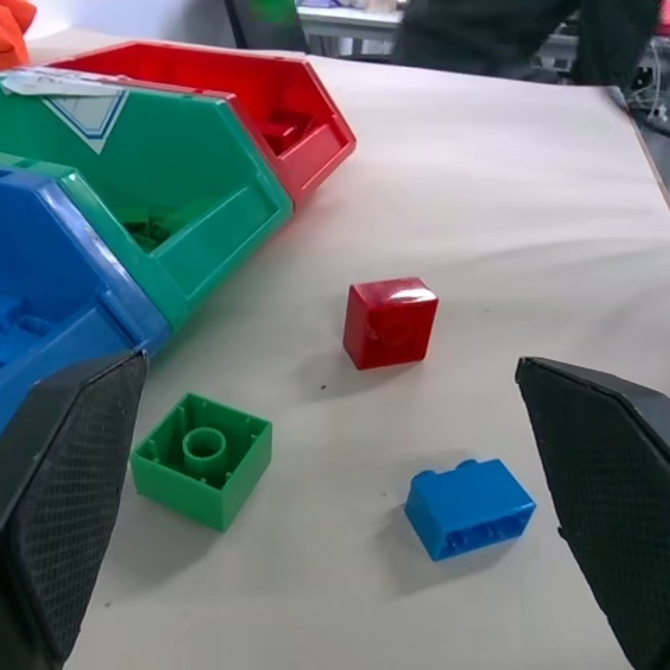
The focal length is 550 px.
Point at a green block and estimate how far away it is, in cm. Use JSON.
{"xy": [200, 464], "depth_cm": 16.5}
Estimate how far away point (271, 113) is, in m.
0.38
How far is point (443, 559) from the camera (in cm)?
16.3
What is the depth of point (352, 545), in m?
0.17
